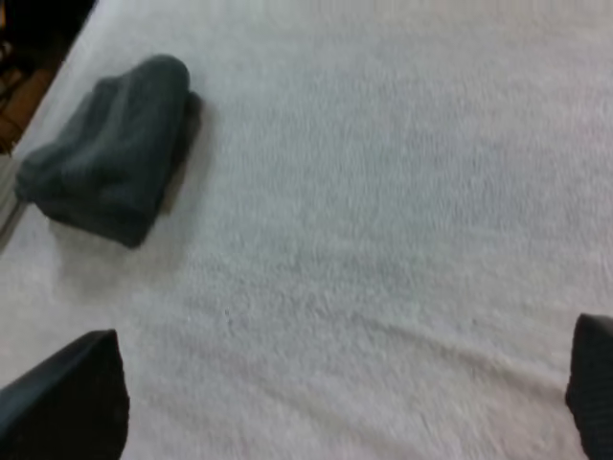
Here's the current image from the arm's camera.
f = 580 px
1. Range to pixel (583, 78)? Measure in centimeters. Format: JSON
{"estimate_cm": 40.0}
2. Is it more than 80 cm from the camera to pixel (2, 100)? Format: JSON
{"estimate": true}
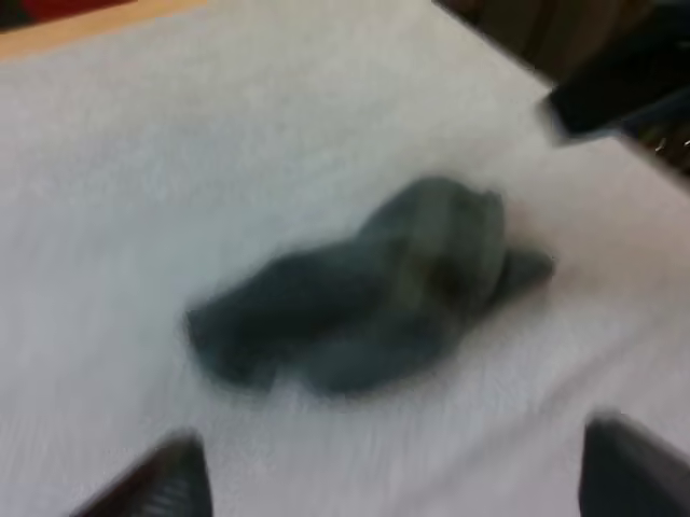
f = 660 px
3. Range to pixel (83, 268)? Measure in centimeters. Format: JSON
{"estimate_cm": 44.0}
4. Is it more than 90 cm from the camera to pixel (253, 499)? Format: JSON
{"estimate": false}
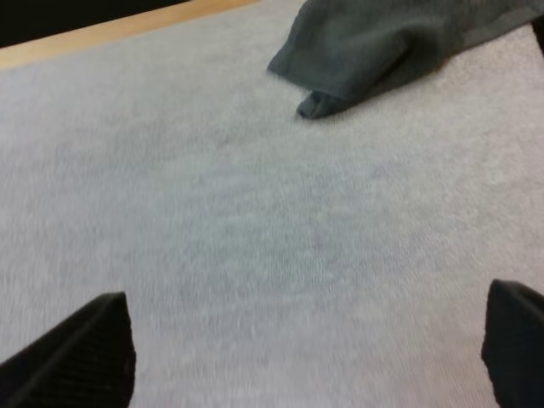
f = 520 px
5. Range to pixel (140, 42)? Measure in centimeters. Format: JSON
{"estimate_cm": 61.1}
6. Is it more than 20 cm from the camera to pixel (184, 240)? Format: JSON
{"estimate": true}
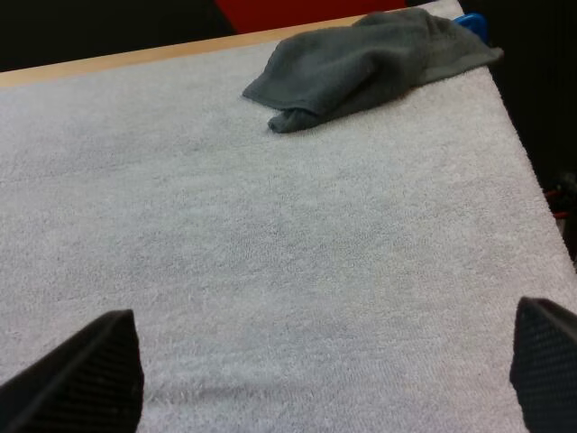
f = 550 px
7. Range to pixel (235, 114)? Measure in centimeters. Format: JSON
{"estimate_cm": 57.1}
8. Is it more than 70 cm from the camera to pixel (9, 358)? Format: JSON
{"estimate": false}
